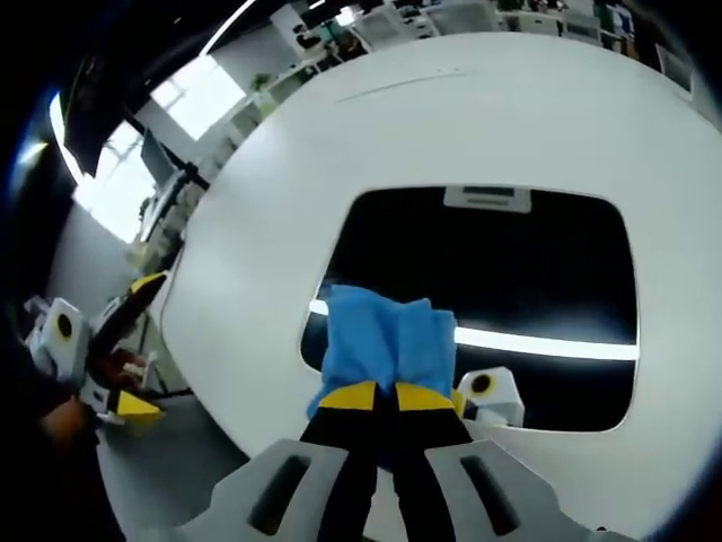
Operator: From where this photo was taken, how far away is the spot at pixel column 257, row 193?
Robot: approx. 0.34 m
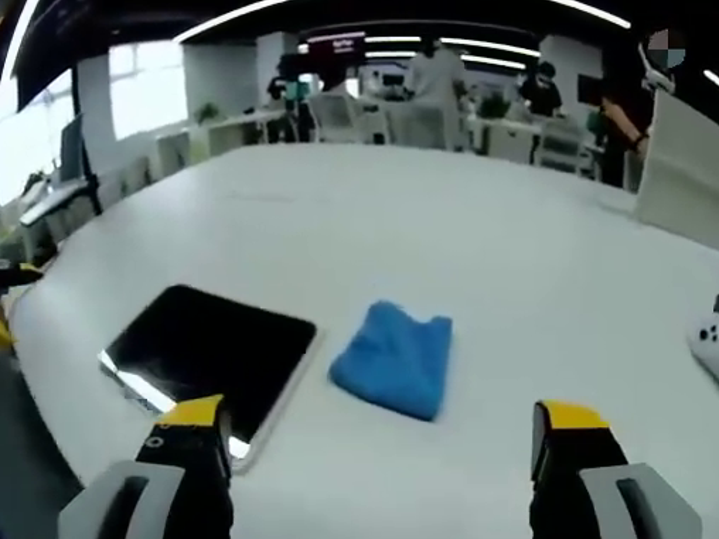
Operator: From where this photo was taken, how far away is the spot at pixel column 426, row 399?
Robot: approx. 0.20 m
